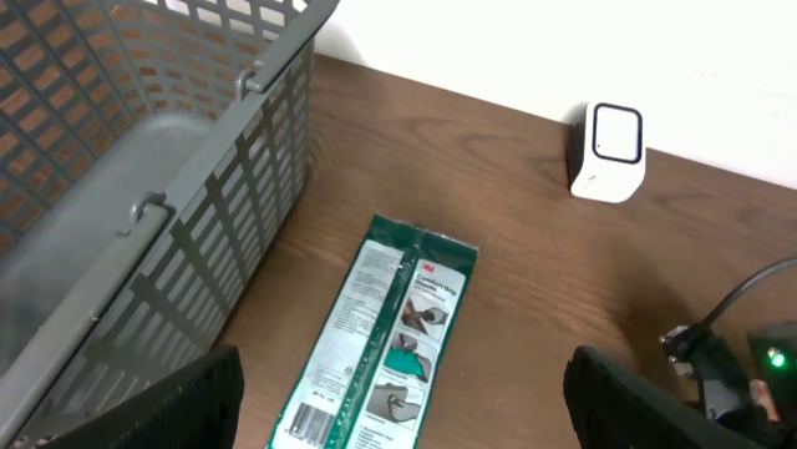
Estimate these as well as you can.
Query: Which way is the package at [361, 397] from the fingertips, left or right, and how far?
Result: 1.6 inches left
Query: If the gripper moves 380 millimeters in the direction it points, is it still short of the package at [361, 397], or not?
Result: no
